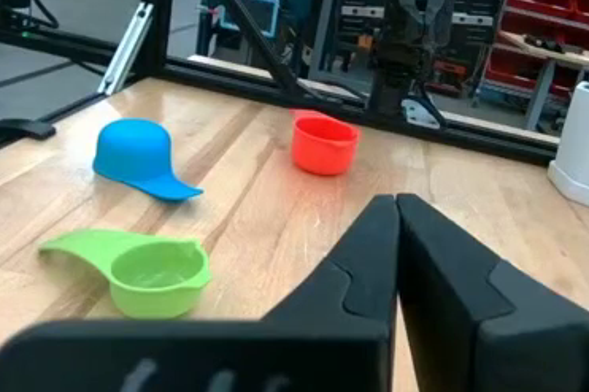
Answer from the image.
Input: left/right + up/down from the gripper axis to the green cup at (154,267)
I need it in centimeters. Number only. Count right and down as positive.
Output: (-13.6, 15.2)
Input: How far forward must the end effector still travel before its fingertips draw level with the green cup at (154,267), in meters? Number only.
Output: 0.190
